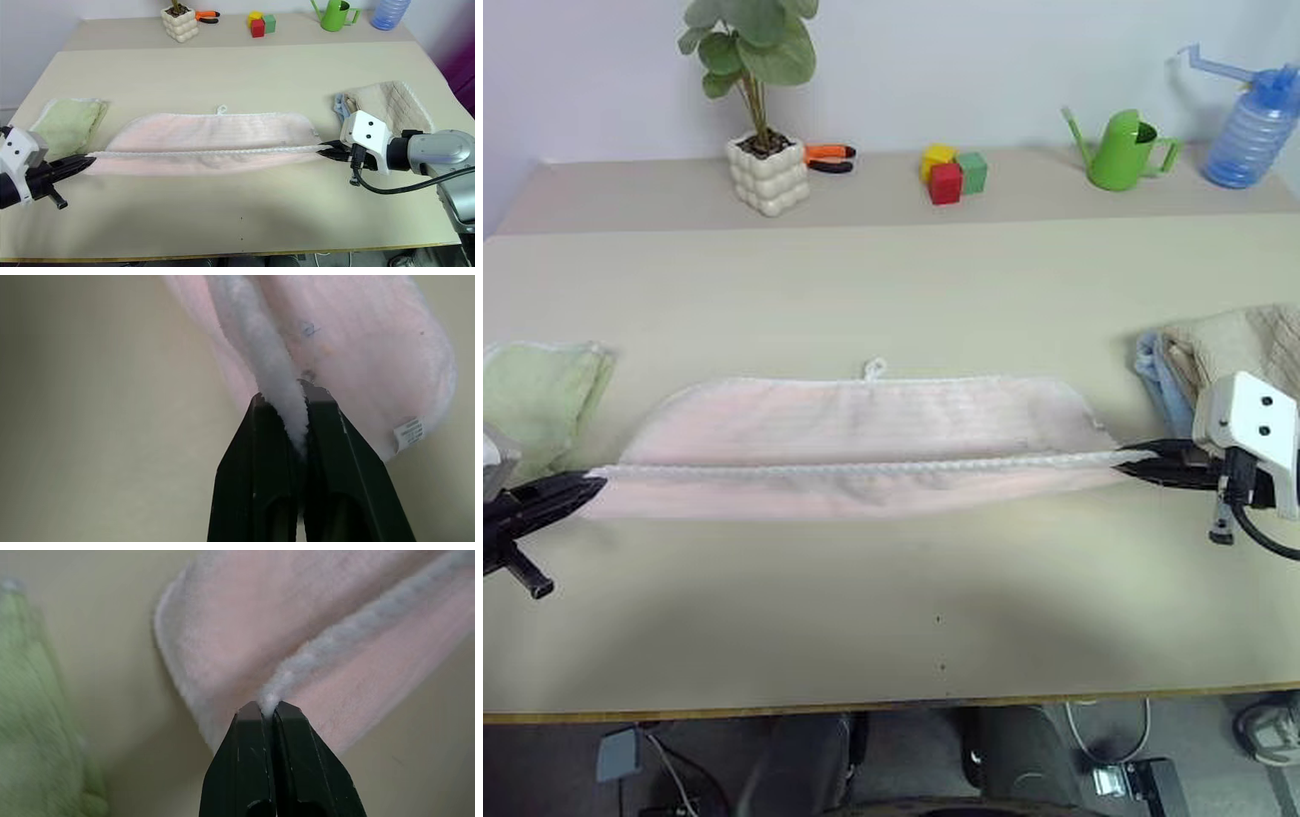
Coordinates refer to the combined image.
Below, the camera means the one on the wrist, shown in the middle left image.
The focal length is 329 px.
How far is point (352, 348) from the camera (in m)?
0.179
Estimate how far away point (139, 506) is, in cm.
14.9
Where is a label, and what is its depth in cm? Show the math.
Pixel: (409, 432)
Endpoints: (401, 425), (412, 443)
Span in the image = sqrt((412 - 401)^2 + (443 - 425)^2) = 21 px
Actual span ≈ 1.1 cm
Distance = focal length * actual span / span in the image = 329 * 1.1 / 21 = 17.2 cm
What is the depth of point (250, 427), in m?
0.069
